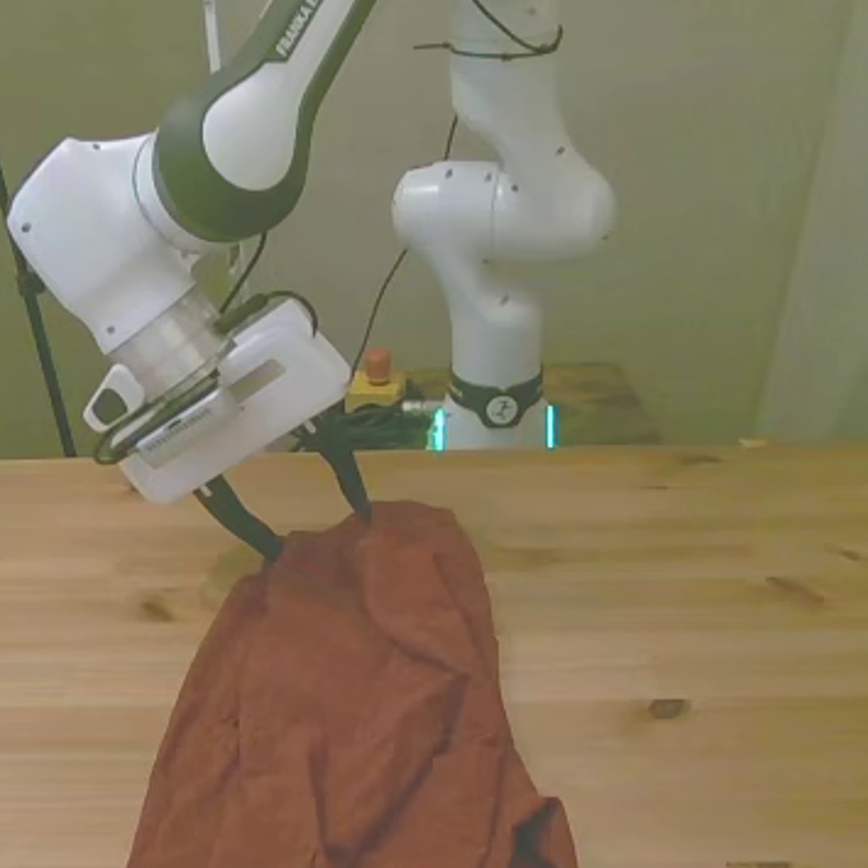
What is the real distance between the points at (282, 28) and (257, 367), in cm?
22.5
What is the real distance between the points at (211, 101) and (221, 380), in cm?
19.3
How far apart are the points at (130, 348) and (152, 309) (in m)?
0.032
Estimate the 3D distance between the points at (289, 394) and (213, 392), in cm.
5.9
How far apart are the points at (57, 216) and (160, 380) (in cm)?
12.8
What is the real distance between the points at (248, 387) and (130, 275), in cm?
11.5
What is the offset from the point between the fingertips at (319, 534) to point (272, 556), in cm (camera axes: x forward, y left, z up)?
0.7, 3.9, -1.8
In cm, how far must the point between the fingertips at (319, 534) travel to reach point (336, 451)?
8.0
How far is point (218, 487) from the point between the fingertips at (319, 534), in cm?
9.0
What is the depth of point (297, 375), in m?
0.701
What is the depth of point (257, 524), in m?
0.797
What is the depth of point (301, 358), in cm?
69.3
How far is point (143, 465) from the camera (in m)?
0.766
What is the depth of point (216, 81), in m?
0.611
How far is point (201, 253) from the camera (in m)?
0.709
